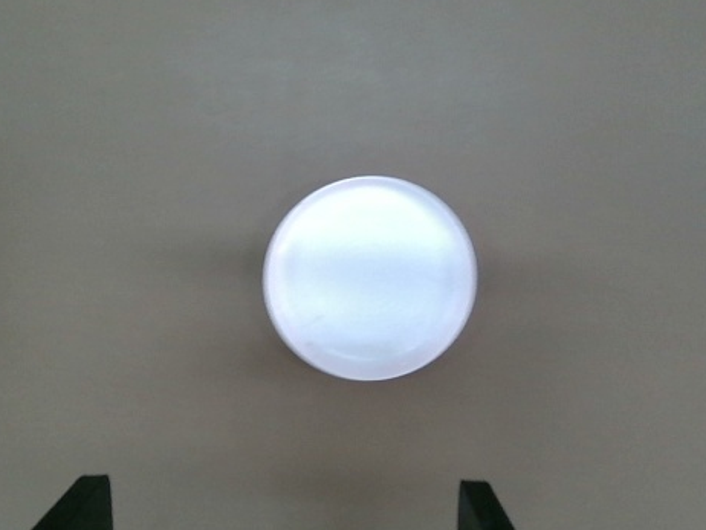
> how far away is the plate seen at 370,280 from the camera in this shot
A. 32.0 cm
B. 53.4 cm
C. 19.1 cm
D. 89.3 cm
B.
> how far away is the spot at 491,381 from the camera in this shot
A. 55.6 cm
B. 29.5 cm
A.
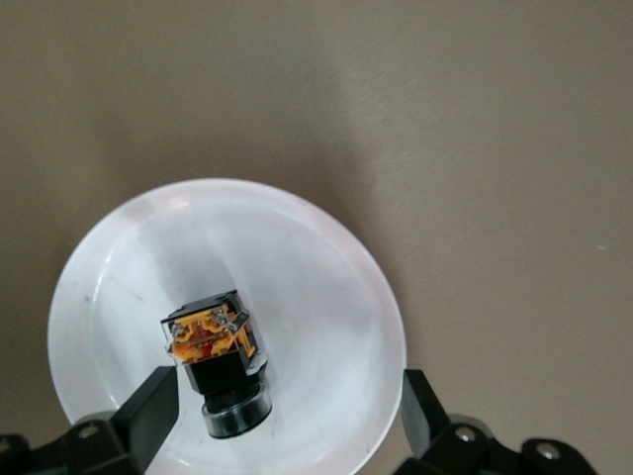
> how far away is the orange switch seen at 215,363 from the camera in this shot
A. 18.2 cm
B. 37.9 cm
A.
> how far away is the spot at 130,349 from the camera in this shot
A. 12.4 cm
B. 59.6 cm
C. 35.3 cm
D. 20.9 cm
D.
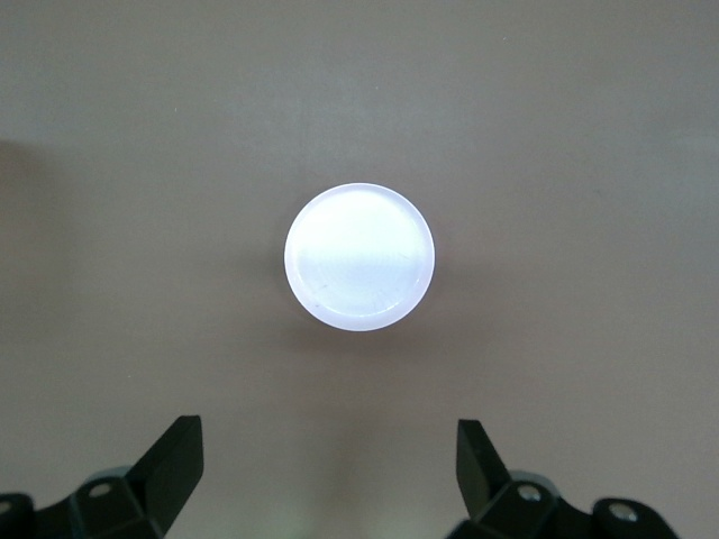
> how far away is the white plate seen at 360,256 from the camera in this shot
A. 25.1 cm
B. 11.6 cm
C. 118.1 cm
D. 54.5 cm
D.
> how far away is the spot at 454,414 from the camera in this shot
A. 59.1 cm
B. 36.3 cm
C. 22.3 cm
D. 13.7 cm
A.
